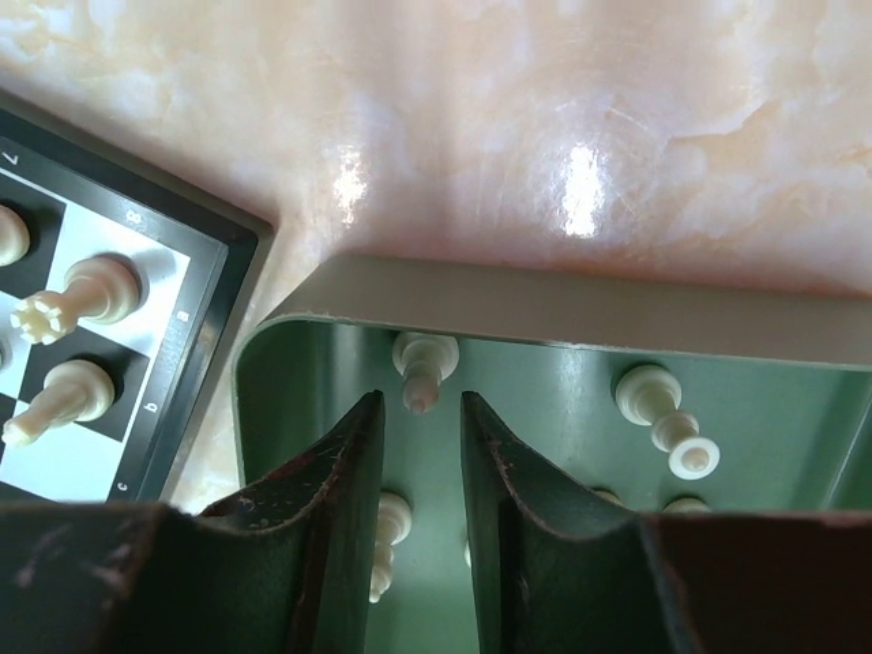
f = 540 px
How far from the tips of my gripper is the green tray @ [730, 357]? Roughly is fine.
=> 8 centimetres
